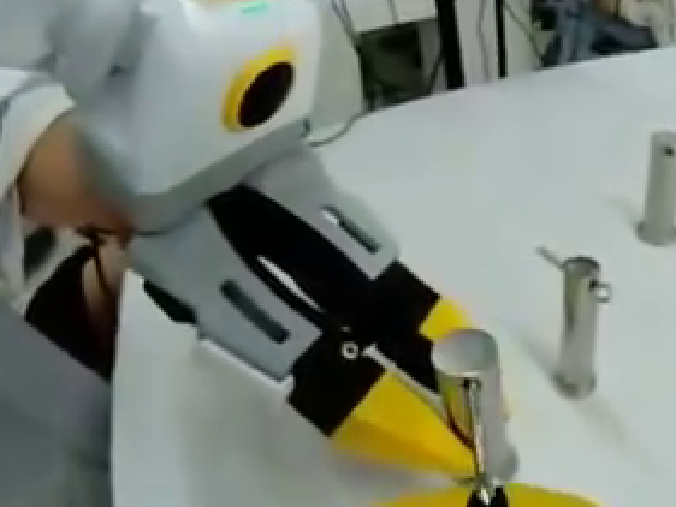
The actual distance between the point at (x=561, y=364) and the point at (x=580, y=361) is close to 1.1 centimeters.
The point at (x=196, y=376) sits 26.3 centimeters from the camera.
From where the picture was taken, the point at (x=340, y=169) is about 43.6 centimeters away.
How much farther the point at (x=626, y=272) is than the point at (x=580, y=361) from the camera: 6.1 centimeters.
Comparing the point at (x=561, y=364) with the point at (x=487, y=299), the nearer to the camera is the point at (x=561, y=364).
